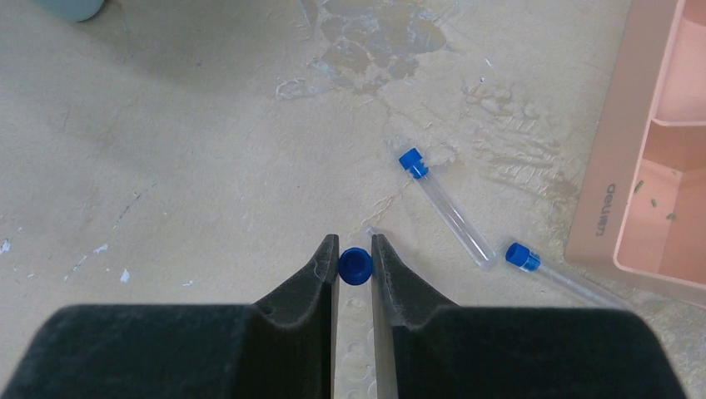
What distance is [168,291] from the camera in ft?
0.70

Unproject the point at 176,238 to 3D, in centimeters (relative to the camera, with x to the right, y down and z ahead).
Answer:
(-10.9, 2.0, 21.5)

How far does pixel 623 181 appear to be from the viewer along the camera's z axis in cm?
19.5

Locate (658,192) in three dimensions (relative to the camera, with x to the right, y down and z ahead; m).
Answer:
(0.192, -0.008, 0.230)

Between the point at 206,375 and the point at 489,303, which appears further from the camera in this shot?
the point at 489,303

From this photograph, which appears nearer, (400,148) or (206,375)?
(206,375)

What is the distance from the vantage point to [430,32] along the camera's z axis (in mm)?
236

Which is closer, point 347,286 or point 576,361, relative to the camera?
point 576,361

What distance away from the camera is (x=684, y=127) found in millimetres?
188

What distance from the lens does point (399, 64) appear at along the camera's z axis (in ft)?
0.76

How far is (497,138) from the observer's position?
231 millimetres

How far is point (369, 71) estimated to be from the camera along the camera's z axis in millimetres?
231

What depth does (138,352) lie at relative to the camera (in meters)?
0.03

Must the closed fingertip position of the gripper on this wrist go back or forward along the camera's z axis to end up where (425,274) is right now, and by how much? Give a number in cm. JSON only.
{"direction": "forward", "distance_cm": 7.1}

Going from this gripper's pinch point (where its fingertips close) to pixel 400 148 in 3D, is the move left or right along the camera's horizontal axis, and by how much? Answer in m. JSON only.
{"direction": "right", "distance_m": 0.027}

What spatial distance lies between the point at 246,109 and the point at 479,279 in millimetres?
179

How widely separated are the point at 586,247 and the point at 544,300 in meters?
0.04

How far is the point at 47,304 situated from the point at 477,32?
1.029 feet

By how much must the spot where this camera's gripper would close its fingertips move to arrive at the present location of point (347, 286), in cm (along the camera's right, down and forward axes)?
(-0.6, 3.3, 6.7)

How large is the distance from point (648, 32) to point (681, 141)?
0.237 ft

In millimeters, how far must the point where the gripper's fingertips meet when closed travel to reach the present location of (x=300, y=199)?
82

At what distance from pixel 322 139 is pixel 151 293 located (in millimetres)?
137

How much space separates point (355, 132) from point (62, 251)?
0.617 ft

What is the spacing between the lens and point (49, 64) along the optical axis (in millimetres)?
222

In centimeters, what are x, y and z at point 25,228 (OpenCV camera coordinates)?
(-19.8, 1.4, 21.2)
